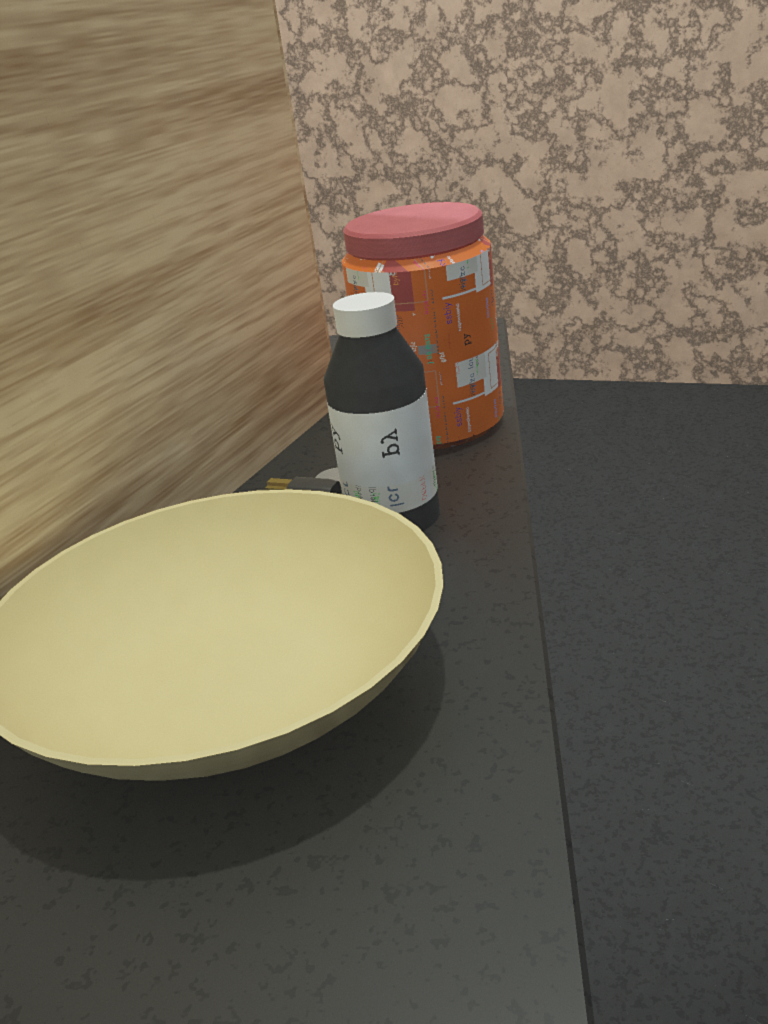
What is the distance between the camera and the bottle located at (380, 411) (inches)? -> 18.4 inches.
Say the depth of the spot at (190, 340). Answer in inches. -> 20.7 inches.
In this image, which is closer: the jar located at (437, 305) or the bowl located at (212, 633)? -> The bowl.
How long would a straight line from the bottle located at (380, 411) to the jar located at (437, 305) be (inches)? -> 4.2 inches.
Does the spot at (340, 374) lie farther from the camera than the spot at (285, 4)? Yes or no? -> No.
Find the depth of the spot at (259, 559). Answer in inches. -> 18.4 inches.
Is it the spot at (561, 1015) or the spot at (150, 463) that's farther from the camera? -> The spot at (150, 463).
